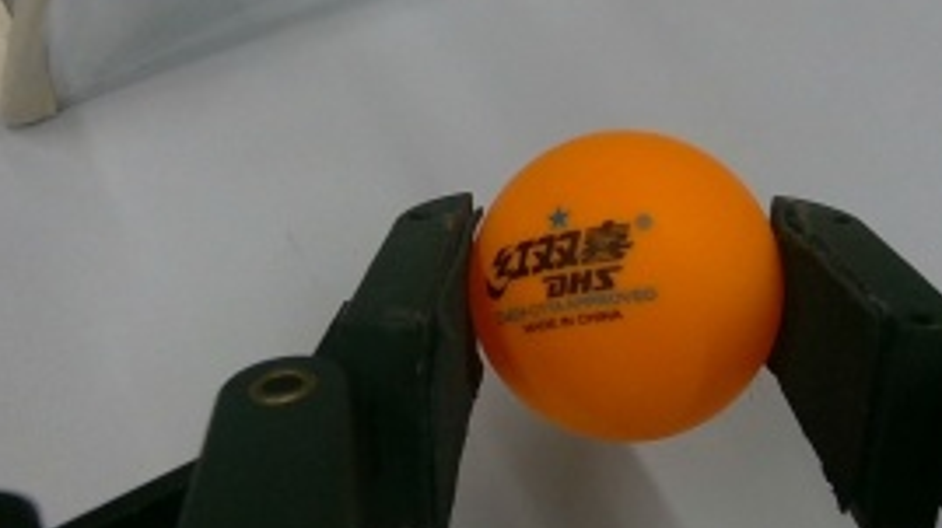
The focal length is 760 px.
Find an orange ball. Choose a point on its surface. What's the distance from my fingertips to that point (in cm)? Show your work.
Where the fingertips would meet: pixel (619, 256), depth ≈ 11.2 cm
Orange ball: pixel (625, 274), depth ≈ 6.8 cm
Forward = object depth - fingertip depth = 6.8 - 11.2 = -4.4 cm
Right of the fingertips ≈ -0.3 cm
Down from the fingertips ≈ -0.1 cm
Distance = √(forward² + right² + down²) = √((-4.4)² + (-0.3)² + (-0.1)²) = 4.4 cm
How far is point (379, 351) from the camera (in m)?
0.069
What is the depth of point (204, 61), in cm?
16.5
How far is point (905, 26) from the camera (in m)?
0.196
